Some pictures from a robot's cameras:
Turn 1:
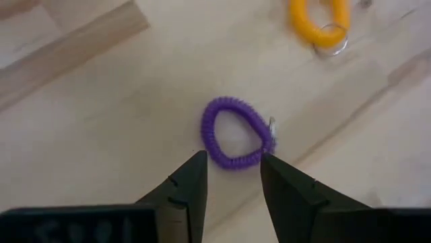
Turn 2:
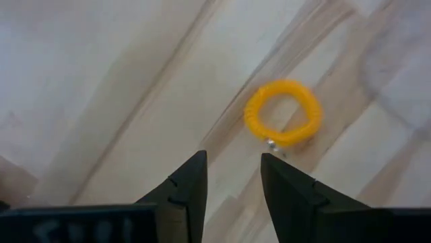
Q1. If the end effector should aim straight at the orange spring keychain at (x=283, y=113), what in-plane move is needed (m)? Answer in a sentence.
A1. In the wrist camera view, aligning the jaws with the orange spring keychain at (x=283, y=113) takes a move of 0.040 metres to the right and 0.005 metres up.

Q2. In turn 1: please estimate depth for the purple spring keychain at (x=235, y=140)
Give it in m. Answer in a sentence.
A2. The distance between the lens and the purple spring keychain at (x=235, y=140) is 0.159 metres.

